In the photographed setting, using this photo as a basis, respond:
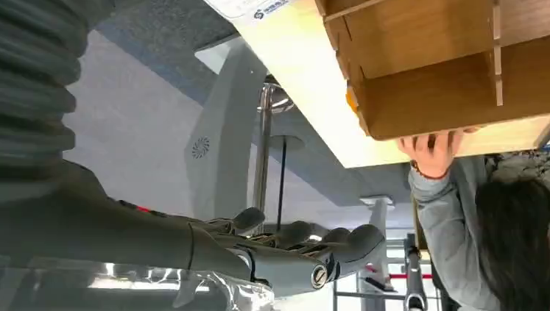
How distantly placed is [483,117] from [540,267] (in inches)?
22.08

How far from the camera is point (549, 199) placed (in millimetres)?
632

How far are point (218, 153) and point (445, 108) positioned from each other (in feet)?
3.414

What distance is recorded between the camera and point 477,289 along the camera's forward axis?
2.135 ft

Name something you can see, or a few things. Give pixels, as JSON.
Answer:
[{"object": "small blue logo", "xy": [259, 15]}]

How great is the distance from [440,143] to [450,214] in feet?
1.052

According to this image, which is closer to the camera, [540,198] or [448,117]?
[448,117]

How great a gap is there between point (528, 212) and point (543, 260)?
94 mm

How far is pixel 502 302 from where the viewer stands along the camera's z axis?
60.8 cm

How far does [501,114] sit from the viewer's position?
8.69 inches

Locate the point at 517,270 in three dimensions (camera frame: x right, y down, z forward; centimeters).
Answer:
(47.4, 22.6, 59.3)

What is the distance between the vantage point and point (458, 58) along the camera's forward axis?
10.00 inches

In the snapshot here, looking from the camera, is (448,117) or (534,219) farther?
(534,219)

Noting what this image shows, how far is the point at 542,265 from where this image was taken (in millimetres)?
584

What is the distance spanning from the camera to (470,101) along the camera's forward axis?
236 millimetres

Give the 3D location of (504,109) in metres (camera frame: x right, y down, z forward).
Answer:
(0.165, -0.033, 0.221)

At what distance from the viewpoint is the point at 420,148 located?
0.503 meters
